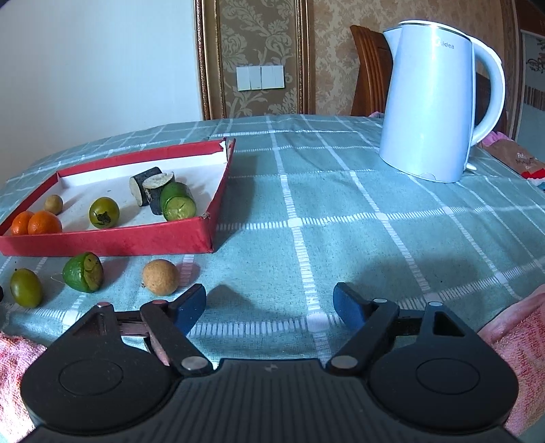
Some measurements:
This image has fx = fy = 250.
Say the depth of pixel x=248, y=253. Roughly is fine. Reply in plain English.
From the lens, pixel x=248, y=253 is about 20 cm away.
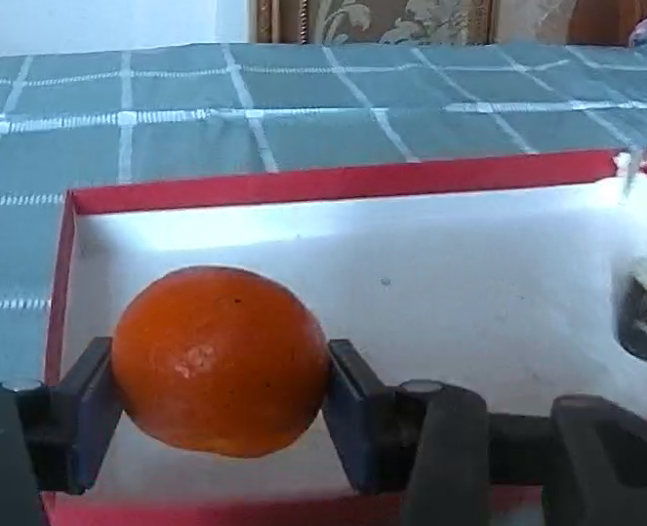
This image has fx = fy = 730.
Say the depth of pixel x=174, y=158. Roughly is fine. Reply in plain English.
From the lens, pixel x=174, y=158 is about 44 cm away.
